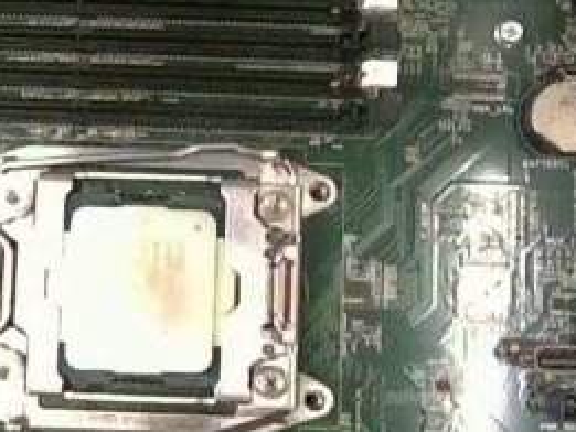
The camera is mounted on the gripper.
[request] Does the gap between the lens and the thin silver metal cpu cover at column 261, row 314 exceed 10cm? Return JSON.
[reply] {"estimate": true}
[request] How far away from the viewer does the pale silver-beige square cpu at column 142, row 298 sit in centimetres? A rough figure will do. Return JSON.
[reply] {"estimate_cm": 22}
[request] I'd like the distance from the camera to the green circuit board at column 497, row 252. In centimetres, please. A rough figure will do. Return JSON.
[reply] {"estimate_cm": 25}
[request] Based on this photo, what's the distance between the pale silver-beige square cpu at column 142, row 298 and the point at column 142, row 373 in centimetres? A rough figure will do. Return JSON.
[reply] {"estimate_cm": 2}
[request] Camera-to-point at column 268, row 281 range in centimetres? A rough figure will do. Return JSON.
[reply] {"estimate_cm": 23}
